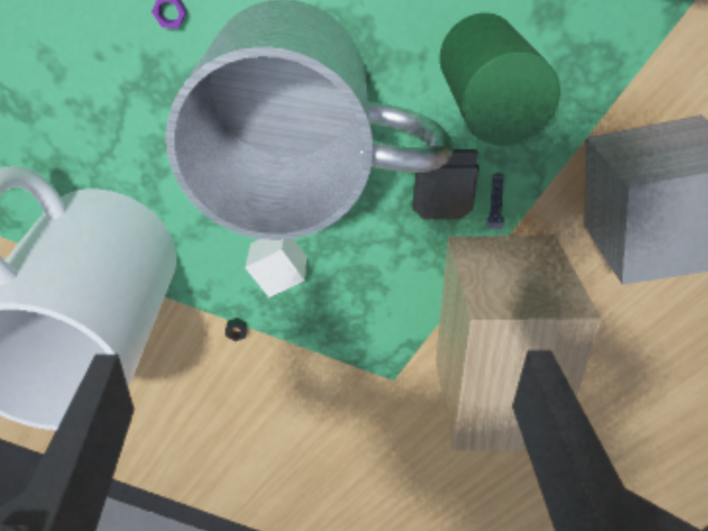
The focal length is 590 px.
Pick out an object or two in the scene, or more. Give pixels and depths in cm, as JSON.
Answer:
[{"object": "bolt", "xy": [497, 202], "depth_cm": 31.0}, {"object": "block", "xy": [276, 264], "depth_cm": 31.1}, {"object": "nut", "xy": [177, 4], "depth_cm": 25.1}, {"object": "mug", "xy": [286, 124], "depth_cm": 28.6}, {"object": "cylinder", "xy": [499, 80], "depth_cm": 21.6}, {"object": "plug", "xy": [447, 188], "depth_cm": 30.4}]

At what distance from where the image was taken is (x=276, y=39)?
0.203 meters

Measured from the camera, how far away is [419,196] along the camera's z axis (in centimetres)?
30.7

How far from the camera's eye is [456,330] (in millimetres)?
309

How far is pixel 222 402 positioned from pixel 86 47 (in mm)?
246

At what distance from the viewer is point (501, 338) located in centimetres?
27.9

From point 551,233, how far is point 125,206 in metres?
0.232

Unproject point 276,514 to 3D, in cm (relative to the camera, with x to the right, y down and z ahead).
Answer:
(-6.5, 20.9, 48.8)

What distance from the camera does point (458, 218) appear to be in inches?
12.43

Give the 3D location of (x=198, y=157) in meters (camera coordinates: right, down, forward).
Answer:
(-0.065, -0.045, 0.242)

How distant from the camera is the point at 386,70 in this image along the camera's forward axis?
0.276 meters

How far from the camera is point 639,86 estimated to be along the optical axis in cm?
28.5

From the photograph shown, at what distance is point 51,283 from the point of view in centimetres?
24.2

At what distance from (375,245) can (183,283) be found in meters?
0.117
